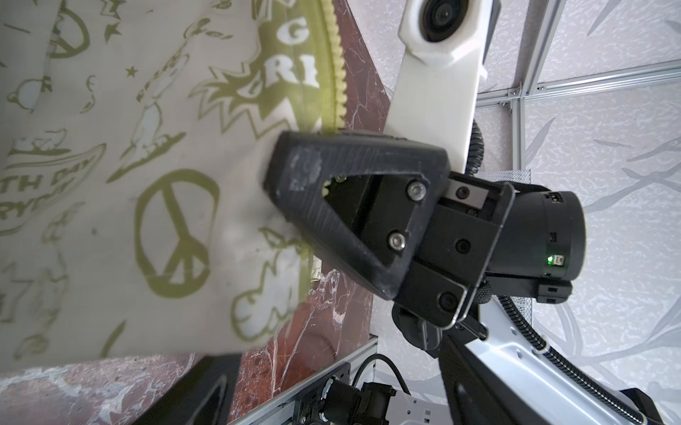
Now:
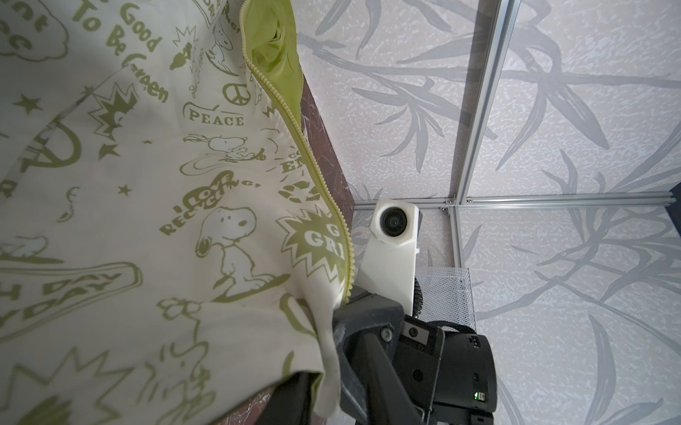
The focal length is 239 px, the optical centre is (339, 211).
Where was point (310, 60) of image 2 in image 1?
out of view
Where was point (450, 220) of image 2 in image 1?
[512, 117]
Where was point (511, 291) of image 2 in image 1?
[585, 194]
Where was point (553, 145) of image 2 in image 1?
out of view
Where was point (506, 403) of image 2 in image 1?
[558, 306]
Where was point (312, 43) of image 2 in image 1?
out of view
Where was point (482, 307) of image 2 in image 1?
hidden
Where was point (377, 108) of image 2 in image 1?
out of view
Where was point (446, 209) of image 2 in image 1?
[507, 104]
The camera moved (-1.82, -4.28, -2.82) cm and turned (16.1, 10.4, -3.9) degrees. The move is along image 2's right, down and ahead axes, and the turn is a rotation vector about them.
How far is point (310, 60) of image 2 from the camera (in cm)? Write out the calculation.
Match in image 1: out of view, so can't triangulate
Estimated depth: about 53.7 cm
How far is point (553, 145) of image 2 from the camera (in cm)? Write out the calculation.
Match in image 1: out of view, so can't triangulate
Estimated depth: about 63.4 cm
